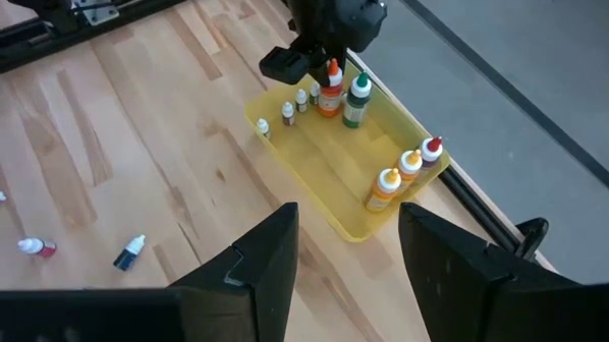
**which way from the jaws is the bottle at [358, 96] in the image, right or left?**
right

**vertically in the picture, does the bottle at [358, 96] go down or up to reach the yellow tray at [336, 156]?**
down

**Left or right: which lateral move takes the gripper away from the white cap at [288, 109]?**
right

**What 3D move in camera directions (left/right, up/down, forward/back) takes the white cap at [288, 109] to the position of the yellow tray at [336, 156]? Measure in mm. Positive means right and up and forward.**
[+74, -71, +15]

